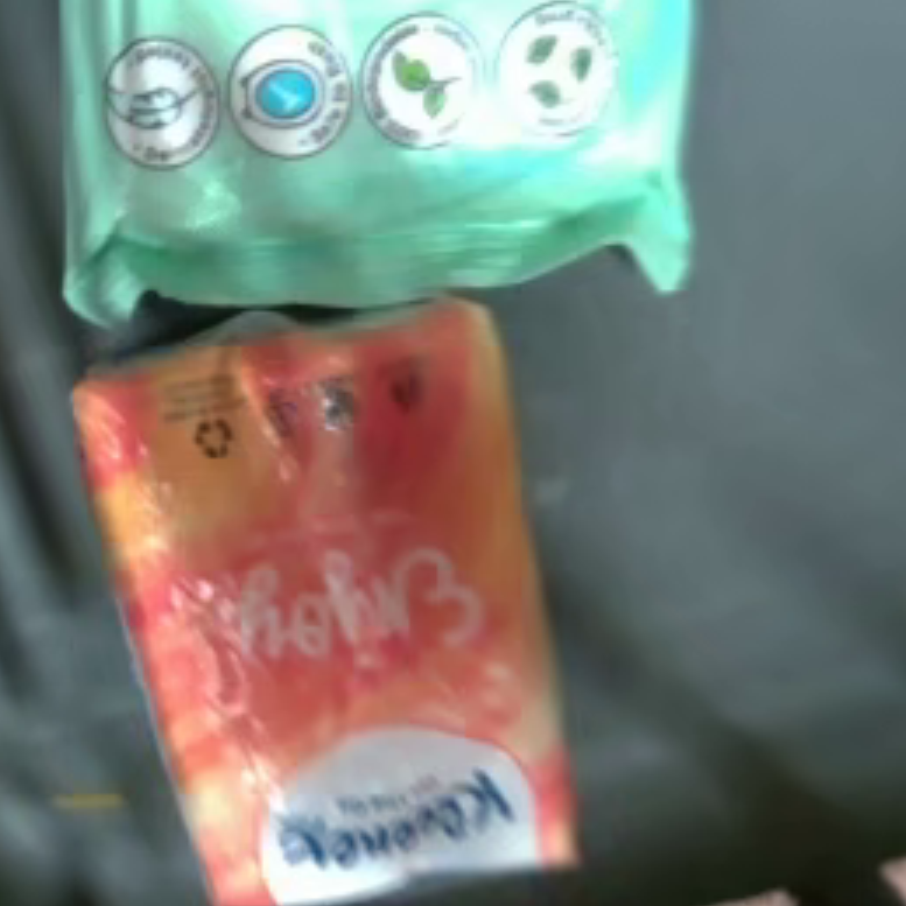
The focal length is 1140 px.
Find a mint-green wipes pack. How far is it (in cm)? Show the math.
Location: (379, 71)
Endpoints: (68, 111), (683, 111)
Size in the image = 683 - 68 = 615 px
True size: about 7.4 cm
Depth = focal length * true size / size in the image = 1140 * 7.4 / 615 = 13.7 cm
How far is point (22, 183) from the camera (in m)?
0.153
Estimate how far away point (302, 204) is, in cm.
13.5
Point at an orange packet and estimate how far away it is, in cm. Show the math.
Location: (302, 453)
Endpoints: (279, 326), (372, 892)
Size in the image = sqrt((372 - 279)^2 + (892 - 326)^2) = 574 px
True size: about 7.3 cm
Depth = focal length * true size / size in the image = 1140 * 7.3 / 574 = 14.5 cm
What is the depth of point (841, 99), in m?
0.151
